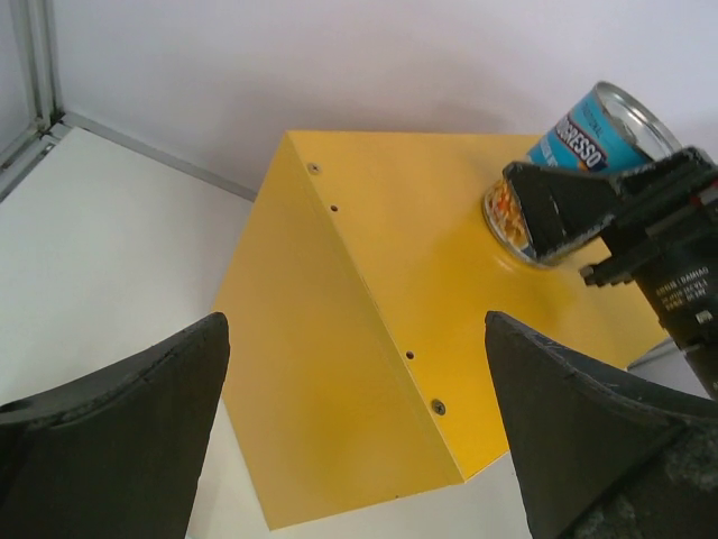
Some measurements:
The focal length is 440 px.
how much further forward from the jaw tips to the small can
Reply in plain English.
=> 5.8 inches more.
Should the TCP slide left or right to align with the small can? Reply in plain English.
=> Should be right.
